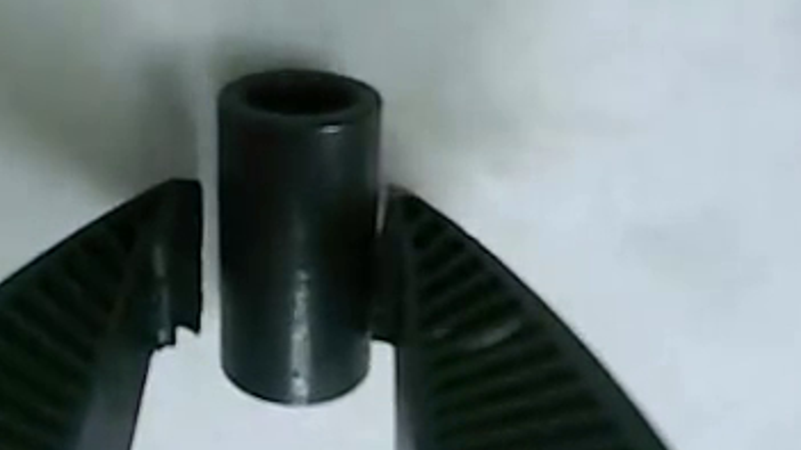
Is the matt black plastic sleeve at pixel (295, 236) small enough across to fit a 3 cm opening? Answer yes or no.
yes
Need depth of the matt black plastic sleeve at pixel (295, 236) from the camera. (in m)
about 0.113 m
